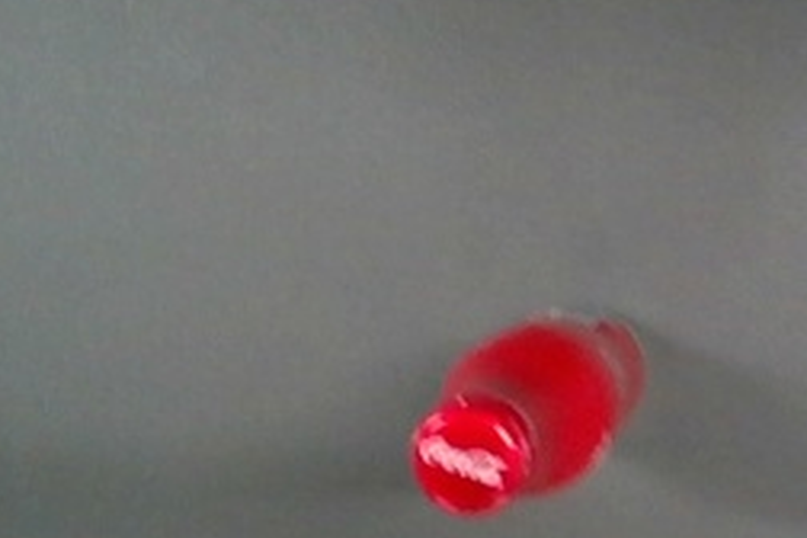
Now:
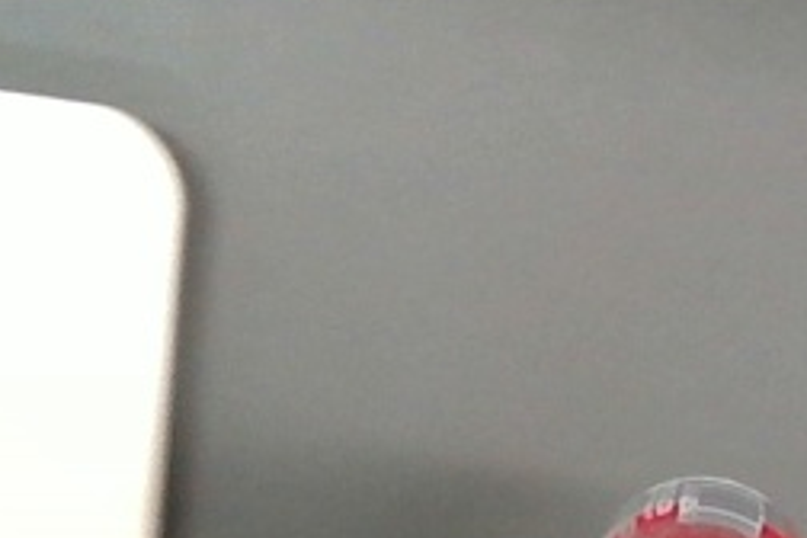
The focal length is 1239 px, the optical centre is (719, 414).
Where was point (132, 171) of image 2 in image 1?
out of view
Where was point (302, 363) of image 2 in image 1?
[41, 419]
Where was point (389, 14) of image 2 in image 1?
[78, 81]
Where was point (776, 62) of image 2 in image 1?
[447, 87]
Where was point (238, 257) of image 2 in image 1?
out of view
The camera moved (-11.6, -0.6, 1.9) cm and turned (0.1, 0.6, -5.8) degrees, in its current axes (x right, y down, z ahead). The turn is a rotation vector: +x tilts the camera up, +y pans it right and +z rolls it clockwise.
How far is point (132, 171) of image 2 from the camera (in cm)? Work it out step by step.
Same point in image 1: out of view, so can't triangulate
Depth ≈ 45.2 cm
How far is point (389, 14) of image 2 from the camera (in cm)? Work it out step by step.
Same point in image 1: (78, 81)
Lens distortion: small
Without the rotation = (78, 81) rotated by (-0.1, -0.6, 5.8) degrees = (99, 18)
Disparity in x = 99 - 389 = -290 px
Pixels from centre = 99 - 719 = -620 px
Depth = (focal length × move right - pixels from centre × move ahead) / disparity = (1239 × (-11.6) - (-620) × 1.9) / (-290) = (-14372.4 - (-1178)) / (-290) = -13194.4 / (-290) = 45.5 cm
